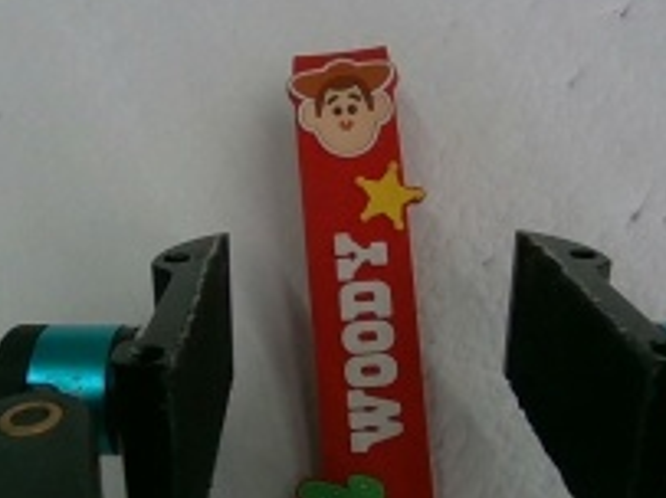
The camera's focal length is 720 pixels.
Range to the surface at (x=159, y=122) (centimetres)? Roughly 13.0 centimetres.
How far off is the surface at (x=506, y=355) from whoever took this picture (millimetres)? I'd say 117 millimetres.
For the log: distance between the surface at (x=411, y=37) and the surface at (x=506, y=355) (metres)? roughly 0.062 metres
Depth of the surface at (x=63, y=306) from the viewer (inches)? It's 4.7 inches away.
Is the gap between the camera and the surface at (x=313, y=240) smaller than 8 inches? yes
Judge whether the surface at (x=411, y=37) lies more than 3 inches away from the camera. yes
